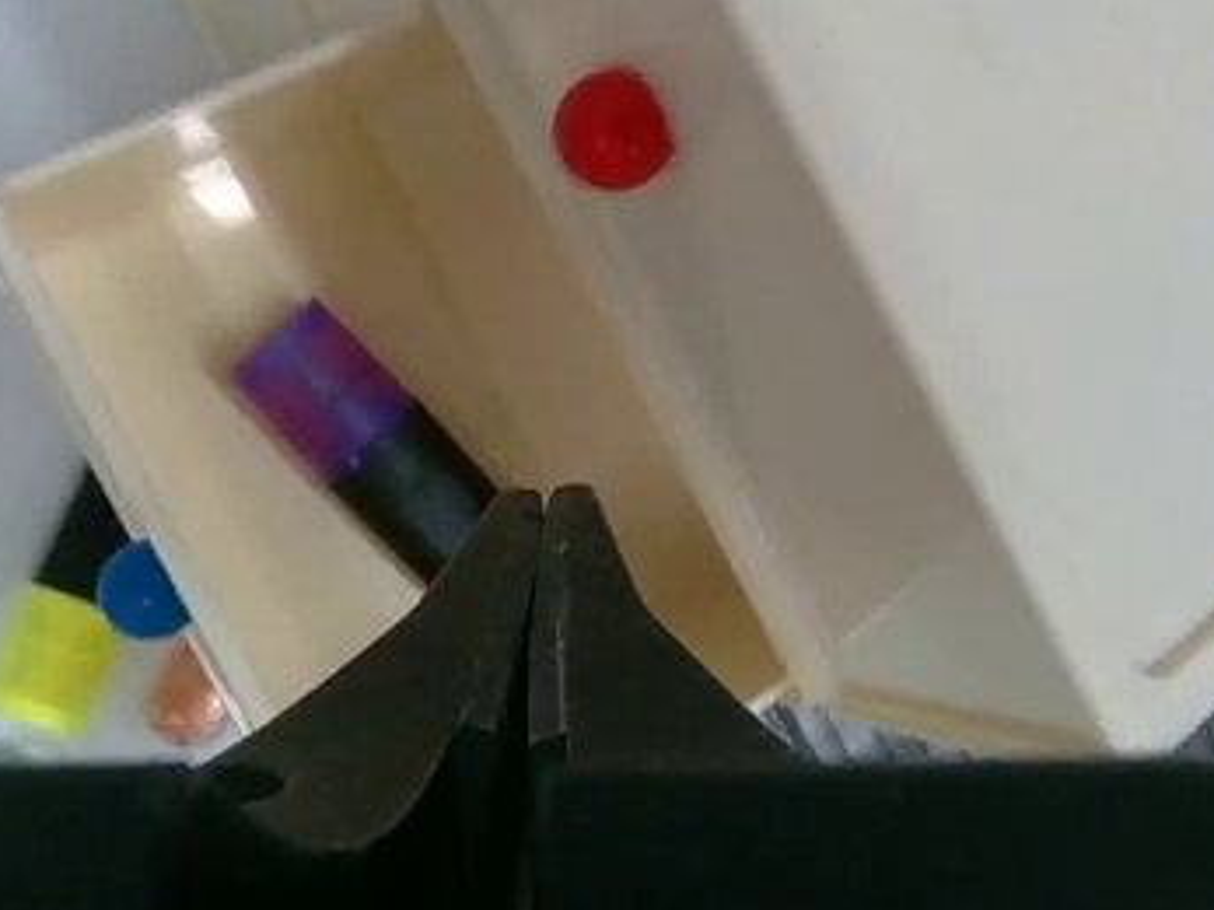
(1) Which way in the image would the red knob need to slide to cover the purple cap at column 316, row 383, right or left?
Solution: left
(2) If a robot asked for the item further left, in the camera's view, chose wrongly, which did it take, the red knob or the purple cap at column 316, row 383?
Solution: the red knob
